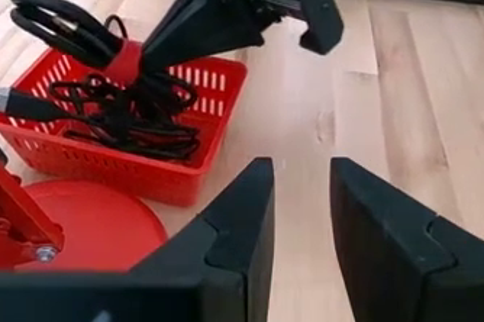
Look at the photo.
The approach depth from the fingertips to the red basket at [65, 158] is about 17.2cm.
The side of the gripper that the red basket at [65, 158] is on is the left.
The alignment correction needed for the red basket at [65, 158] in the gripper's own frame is 13.6cm to the left and 8.2cm down.
